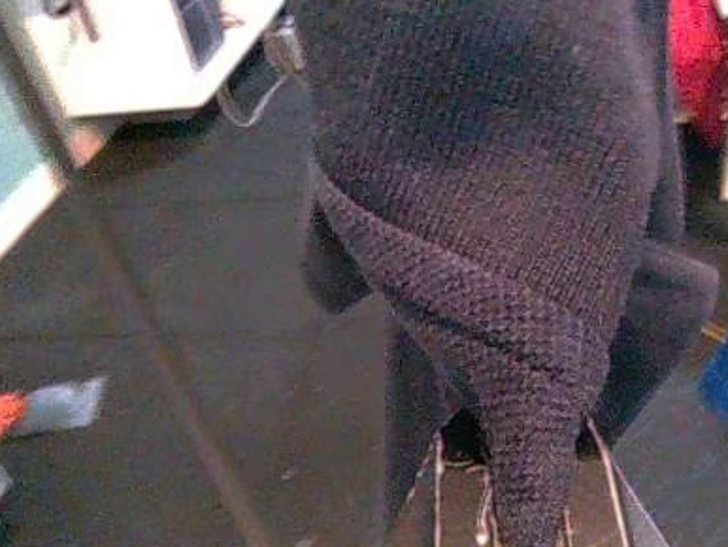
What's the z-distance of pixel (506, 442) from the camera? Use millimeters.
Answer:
79 millimeters.
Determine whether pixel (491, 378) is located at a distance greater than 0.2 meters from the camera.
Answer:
No.
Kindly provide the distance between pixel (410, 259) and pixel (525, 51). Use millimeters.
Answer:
28 millimeters.
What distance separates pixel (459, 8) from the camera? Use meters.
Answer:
0.088 meters.
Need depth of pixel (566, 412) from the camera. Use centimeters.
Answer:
8.1 centimeters.
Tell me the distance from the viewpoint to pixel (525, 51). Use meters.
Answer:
0.089 meters.
